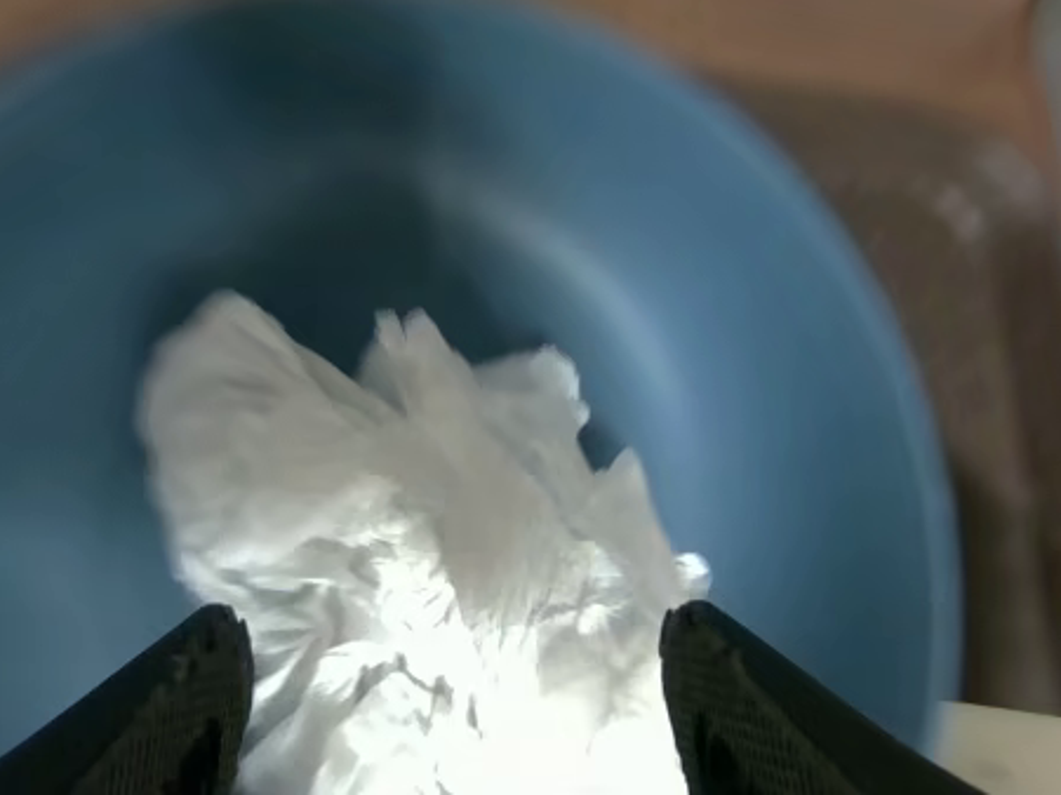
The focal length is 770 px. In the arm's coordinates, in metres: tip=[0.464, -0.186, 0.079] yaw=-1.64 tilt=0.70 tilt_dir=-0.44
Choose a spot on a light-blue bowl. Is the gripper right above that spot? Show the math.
Light-blue bowl: pixel (347, 149)
Spot straight below the gripper: (368, 602)
Gap right in the picture ≈ -0.007 m
Gap up in the picture ≈ 0.090 m
Picture right, in the arm's axes = (cos(yaw), sin(yaw)) = (cos(-1.64), sin(-1.64)) = (-0.069, -0.998)
Picture up, in the arm's axes = (-sin(yaw), cos(yaw)) = (0.998, -0.069)
Move = gap right · picture right + gap up · picture up = -0.007 · (-0.069, -0.998) + 0.090 · (0.998, -0.069) = (0.090, 0.001) m
Target = tip + move = (0.464, -0.186) + (0.090, 0.001) = (0.554, -0.185) m
Length of the move = √(0.090² + 0.001²) = 0.090 m
Lined up (within 0.02 m)? 0.090 ≥ 0.02, so no
